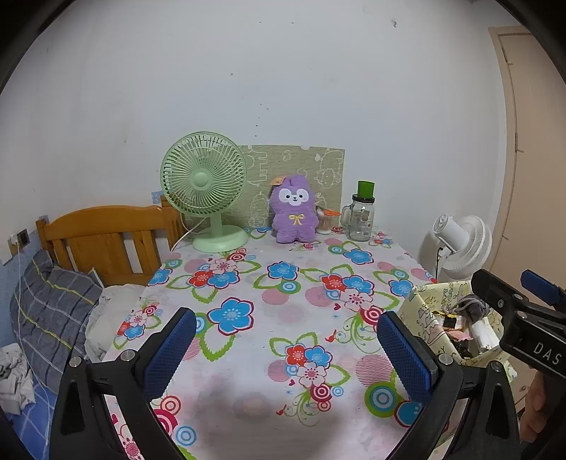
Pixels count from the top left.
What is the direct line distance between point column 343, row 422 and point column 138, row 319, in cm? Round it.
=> Roughly 38cm
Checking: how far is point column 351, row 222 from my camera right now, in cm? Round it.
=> Roughly 66cm
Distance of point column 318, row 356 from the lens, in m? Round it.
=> Roughly 0.29m
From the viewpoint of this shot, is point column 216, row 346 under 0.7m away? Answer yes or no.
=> Yes
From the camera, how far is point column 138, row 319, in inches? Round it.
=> Roughly 13in
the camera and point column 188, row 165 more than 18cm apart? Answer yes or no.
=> Yes
